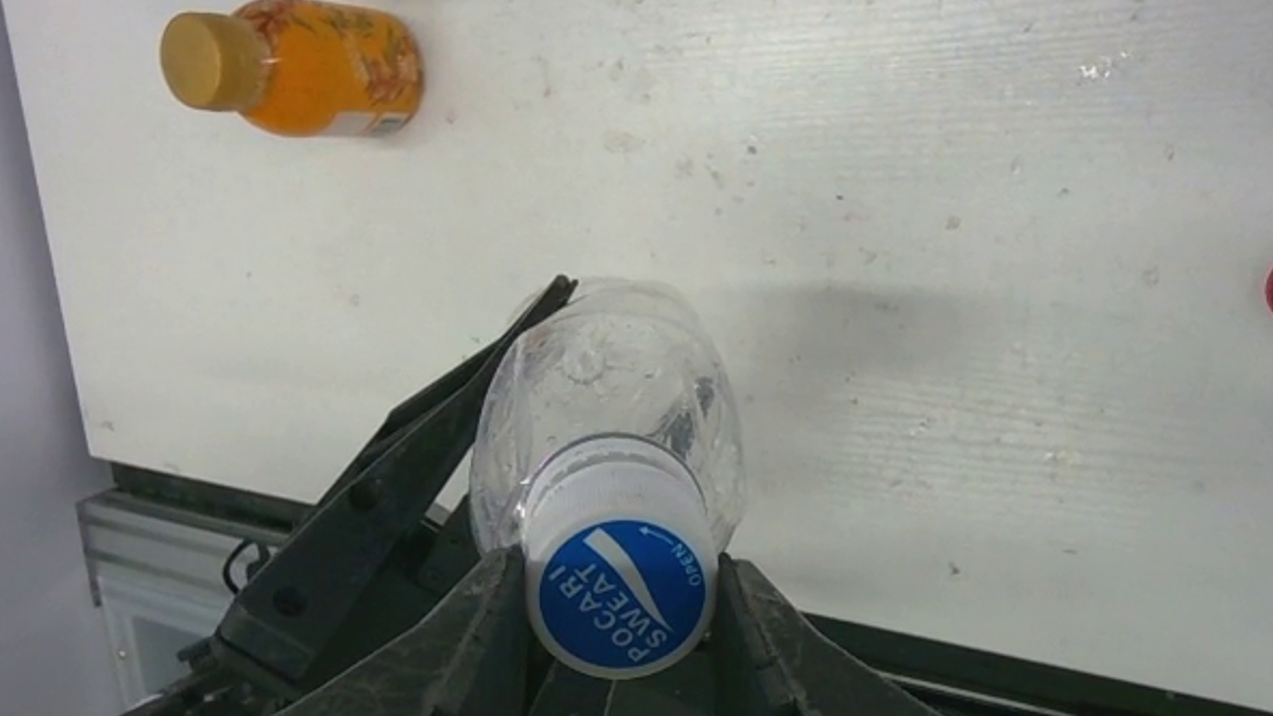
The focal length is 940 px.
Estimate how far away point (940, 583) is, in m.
0.437
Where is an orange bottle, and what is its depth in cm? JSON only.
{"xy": [304, 63], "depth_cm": 42.1}
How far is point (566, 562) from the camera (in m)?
0.135
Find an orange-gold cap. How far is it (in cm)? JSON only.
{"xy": [209, 41], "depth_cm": 39.0}
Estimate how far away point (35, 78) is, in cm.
62.0
